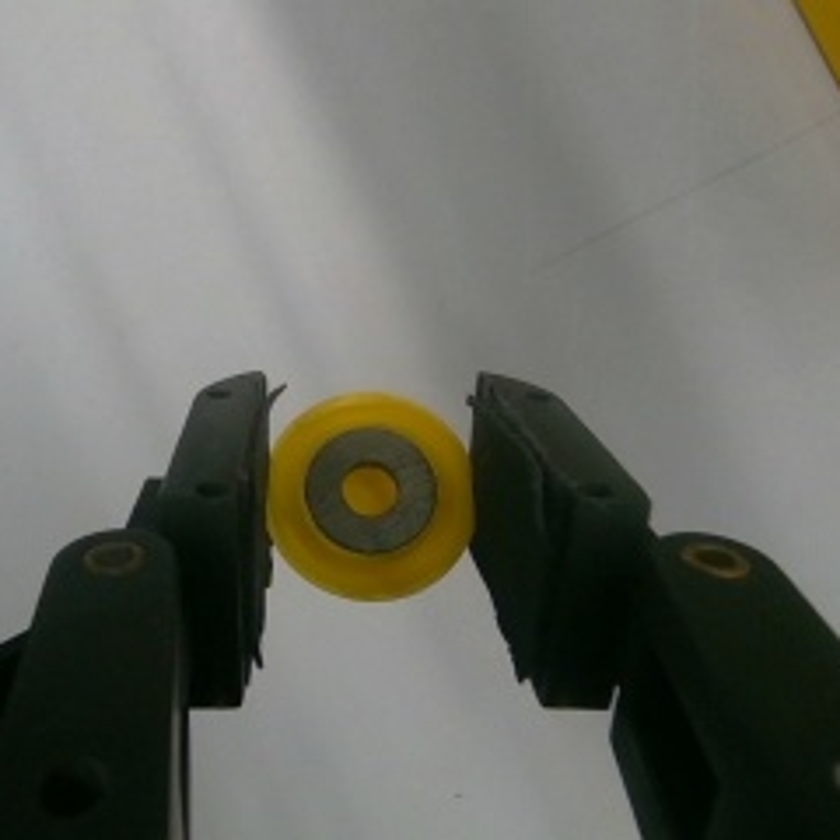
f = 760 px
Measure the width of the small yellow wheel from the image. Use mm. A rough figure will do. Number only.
23

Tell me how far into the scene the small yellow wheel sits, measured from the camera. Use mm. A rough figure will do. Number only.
88

